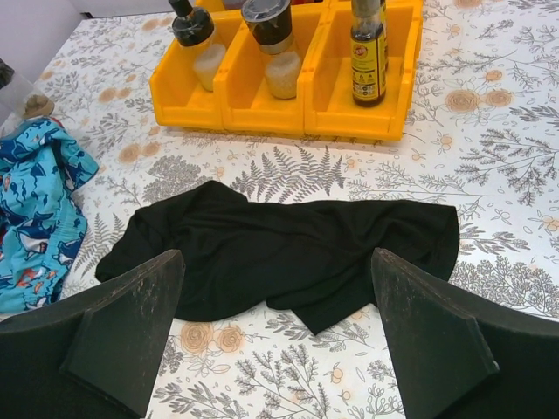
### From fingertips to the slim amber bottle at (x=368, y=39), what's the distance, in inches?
12.9 inches

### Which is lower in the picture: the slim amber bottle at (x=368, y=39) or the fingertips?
The fingertips

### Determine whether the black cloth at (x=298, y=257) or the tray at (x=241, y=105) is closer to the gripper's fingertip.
The black cloth

